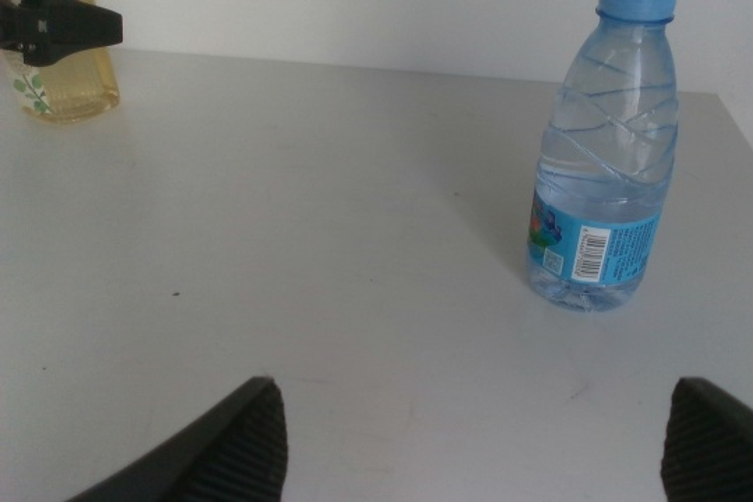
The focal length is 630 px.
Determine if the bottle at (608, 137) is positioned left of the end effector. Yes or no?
no
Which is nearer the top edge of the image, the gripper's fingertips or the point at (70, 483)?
The gripper's fingertips are closer to the top edge than the point at (70, 483).
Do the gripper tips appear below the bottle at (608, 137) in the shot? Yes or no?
Yes.
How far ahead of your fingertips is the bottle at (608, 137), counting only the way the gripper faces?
Close to 178 mm.
